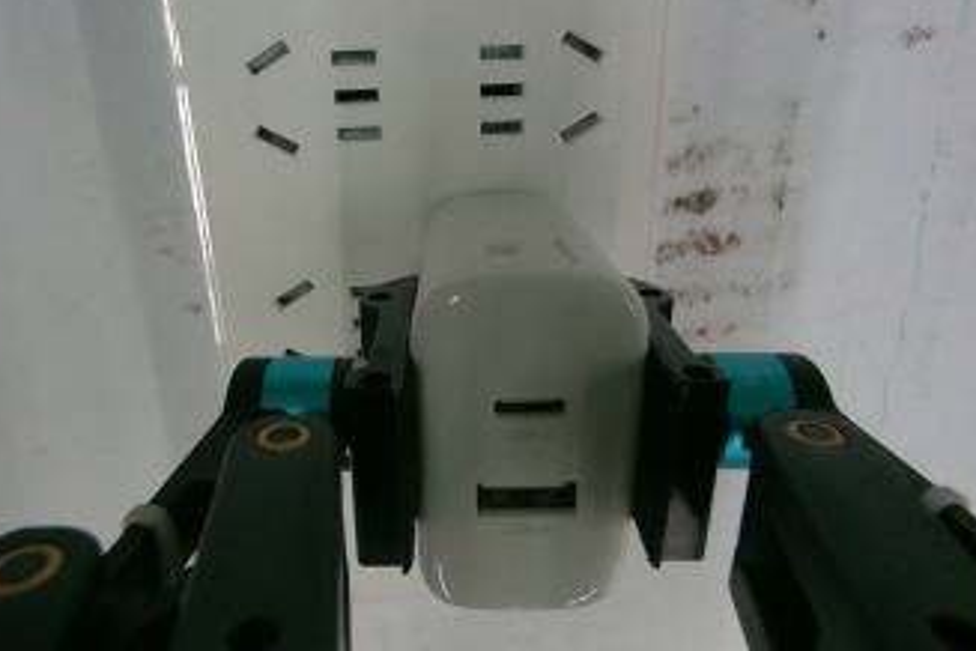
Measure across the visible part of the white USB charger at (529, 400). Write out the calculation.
Real size ≈ 2.8 cm
Opposite edges: (422, 400), (640, 400)
Size in the image = 640 − 422 = 218 px
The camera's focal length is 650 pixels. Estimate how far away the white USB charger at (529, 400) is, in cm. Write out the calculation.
Depth = focal length × real size / size in the image = 650 × 2.8 / 218 = 8.3 cm
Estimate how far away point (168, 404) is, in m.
0.159
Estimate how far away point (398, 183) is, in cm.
11.7
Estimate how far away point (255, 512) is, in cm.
5.9
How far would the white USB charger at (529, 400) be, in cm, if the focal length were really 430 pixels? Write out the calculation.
Depth = focal length × real size / size in the image = 430 × 2.8 / 218 = 5.5 cm
